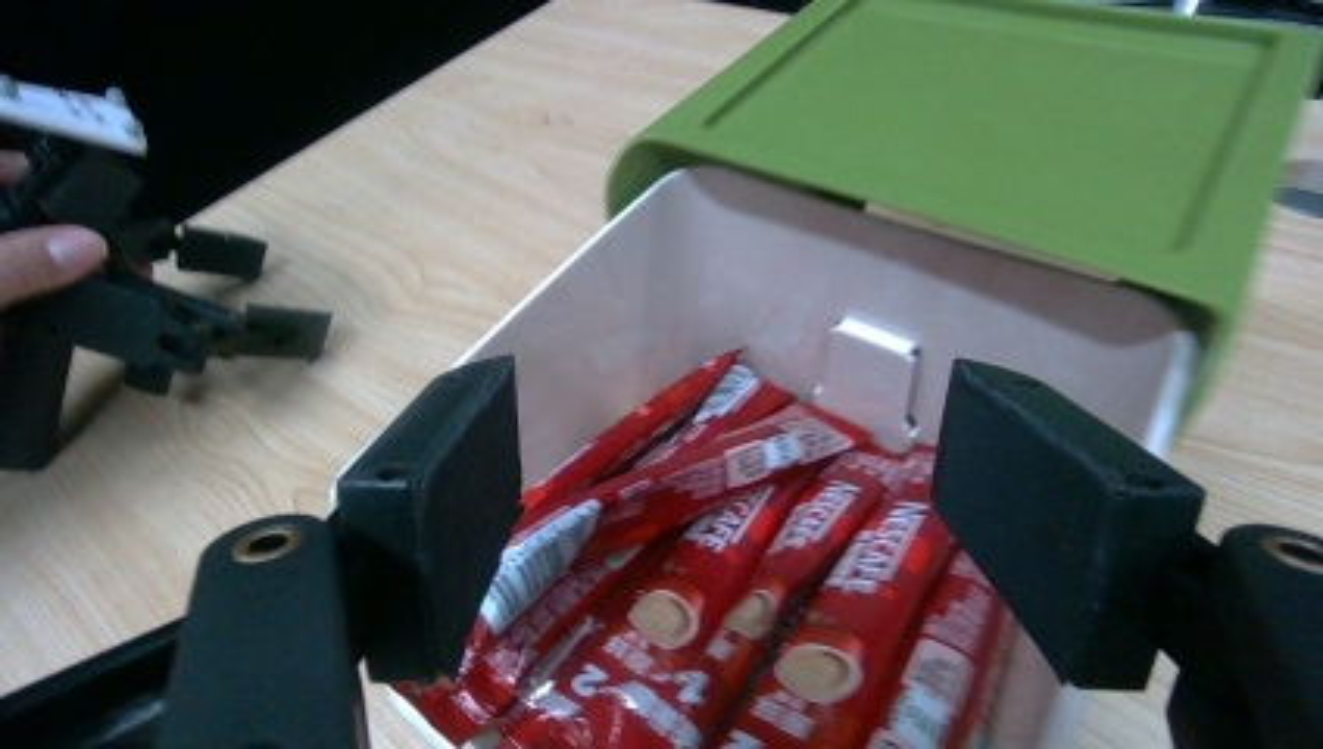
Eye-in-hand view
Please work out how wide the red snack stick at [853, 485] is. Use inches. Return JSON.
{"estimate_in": 0.6}
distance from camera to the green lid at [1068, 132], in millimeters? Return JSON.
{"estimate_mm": 168}
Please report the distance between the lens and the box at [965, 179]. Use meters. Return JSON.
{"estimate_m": 0.160}
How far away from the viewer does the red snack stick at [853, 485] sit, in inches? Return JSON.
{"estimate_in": 7.4}
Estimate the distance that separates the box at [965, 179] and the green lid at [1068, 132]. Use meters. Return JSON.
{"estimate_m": 0.034}
